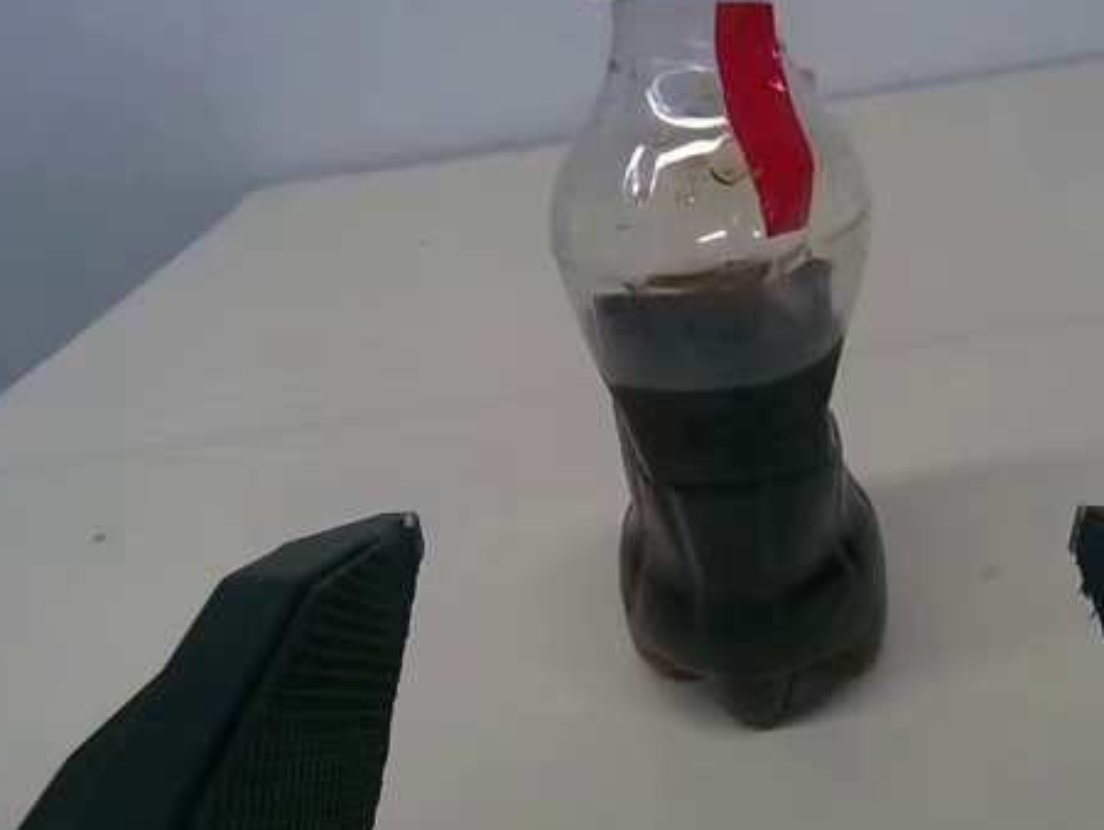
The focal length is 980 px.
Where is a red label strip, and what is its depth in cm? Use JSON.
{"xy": [759, 101], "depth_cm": 15.6}
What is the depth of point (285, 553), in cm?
8.4
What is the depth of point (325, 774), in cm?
7.5
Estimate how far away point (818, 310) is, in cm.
17.1
